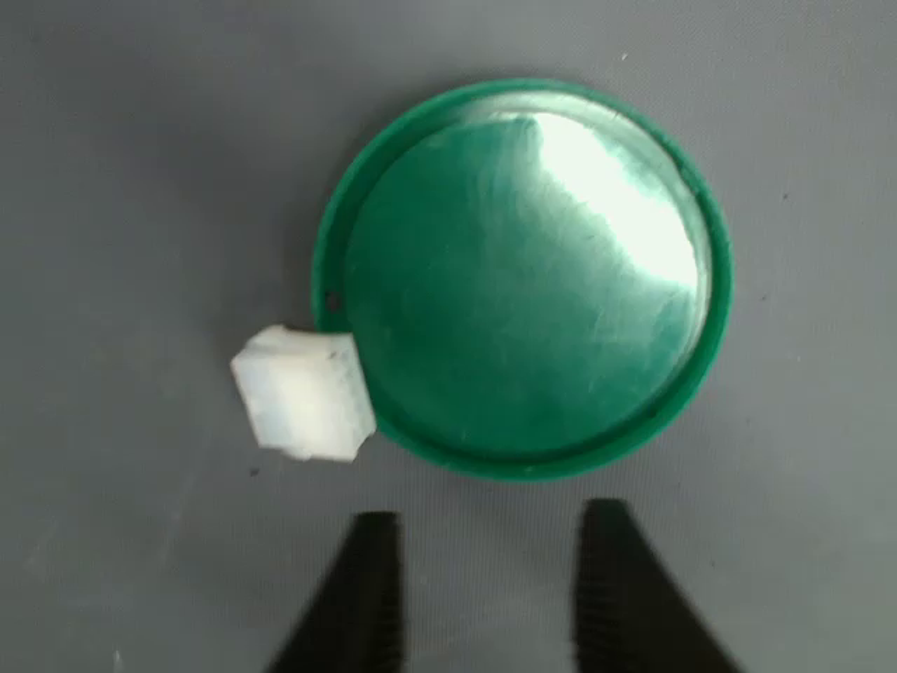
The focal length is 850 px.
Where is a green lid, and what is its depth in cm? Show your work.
Location: (524, 260)
Edges: (421, 106), (628, 449)
Apparent size = sqrt((628 - 421)**2 + (449 - 106)**2) = 401 px
Actual size ~ 8.8 cm
Depth = focal length * actual size / apparent size = 850 * 8.8 / 401 = 18.7 cm
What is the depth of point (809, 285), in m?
0.185
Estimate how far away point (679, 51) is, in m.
0.169
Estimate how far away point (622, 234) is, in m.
0.178
